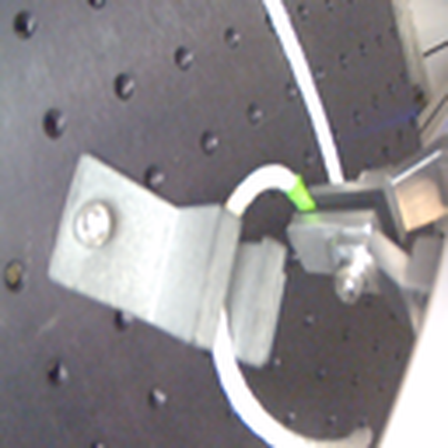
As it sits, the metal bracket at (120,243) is 2.9 centimeters tall.
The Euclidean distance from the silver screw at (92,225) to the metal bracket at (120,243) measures 1.2 centimeters.
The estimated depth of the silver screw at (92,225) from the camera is 9.7 centimeters.
